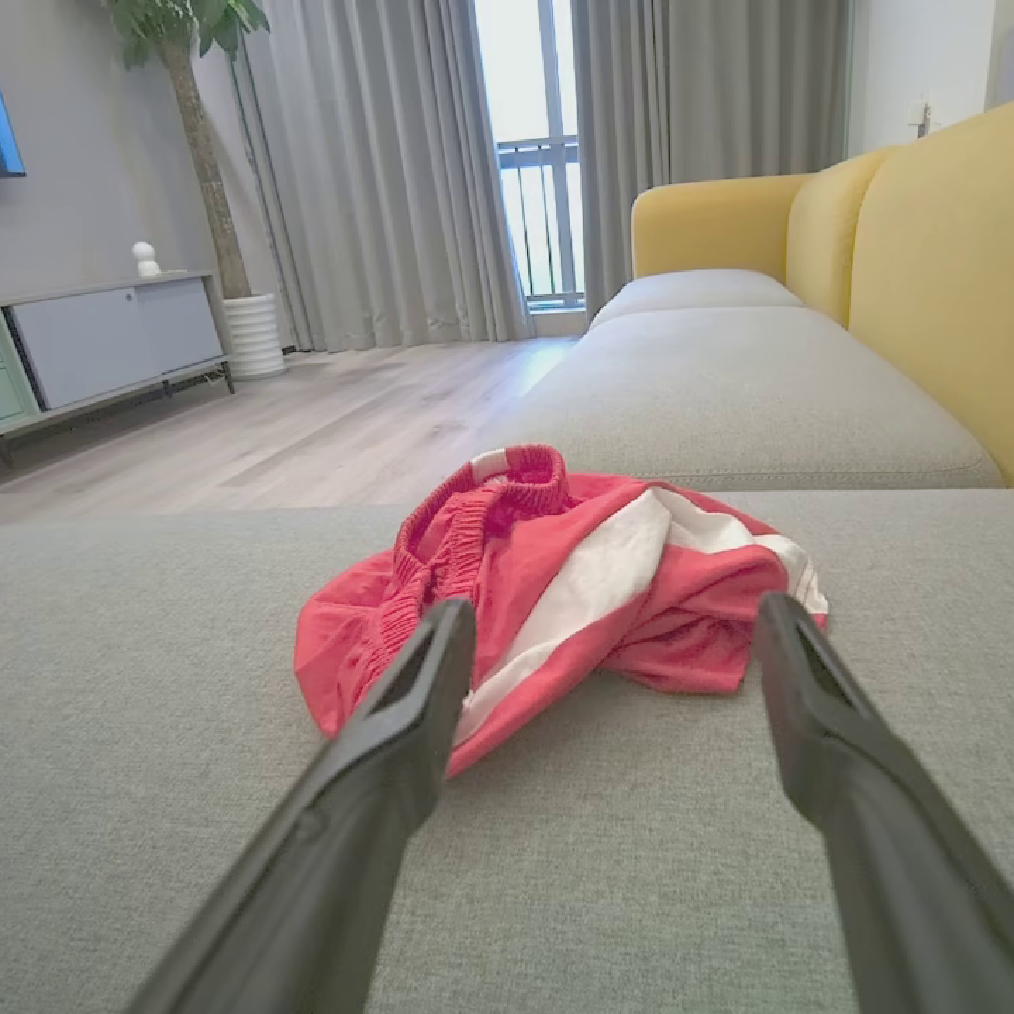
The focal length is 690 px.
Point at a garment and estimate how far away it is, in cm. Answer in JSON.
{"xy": [548, 578], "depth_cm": 27.8}
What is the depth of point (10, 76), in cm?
230.2
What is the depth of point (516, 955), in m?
0.194
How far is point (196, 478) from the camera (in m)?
1.934
